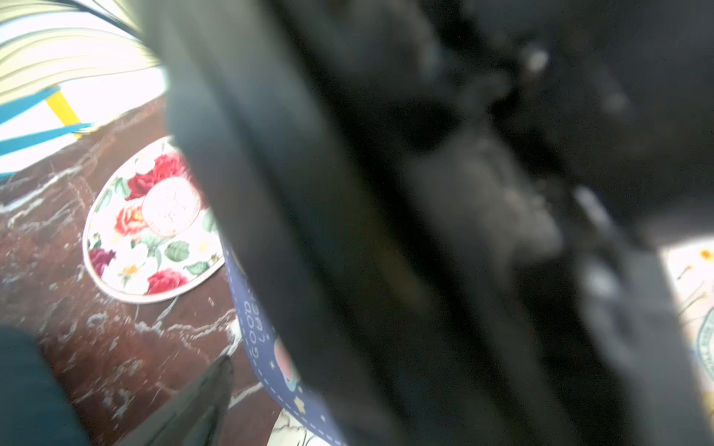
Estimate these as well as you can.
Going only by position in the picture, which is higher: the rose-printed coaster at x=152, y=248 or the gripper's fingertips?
In the picture, the rose-printed coaster at x=152, y=248 appears higher than the gripper's fingertips.
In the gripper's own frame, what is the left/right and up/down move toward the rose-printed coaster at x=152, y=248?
Shift 7.6 in left and 1.6 in down.
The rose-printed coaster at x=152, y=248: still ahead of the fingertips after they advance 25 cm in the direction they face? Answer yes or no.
no
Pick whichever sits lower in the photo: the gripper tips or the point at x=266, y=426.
The point at x=266, y=426 is lower in the photo.
